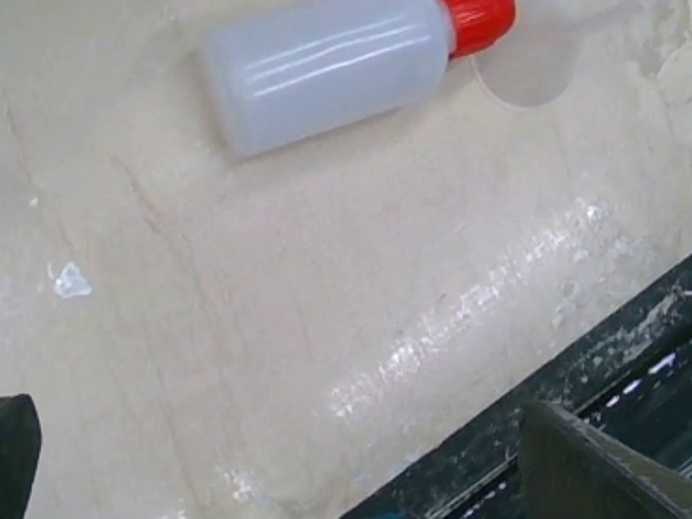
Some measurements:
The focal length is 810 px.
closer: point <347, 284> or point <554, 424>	point <554, 424>
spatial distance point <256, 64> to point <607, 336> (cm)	25.1
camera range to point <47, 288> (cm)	37.8
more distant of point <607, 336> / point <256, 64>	point <607, 336>
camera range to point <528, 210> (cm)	43.8
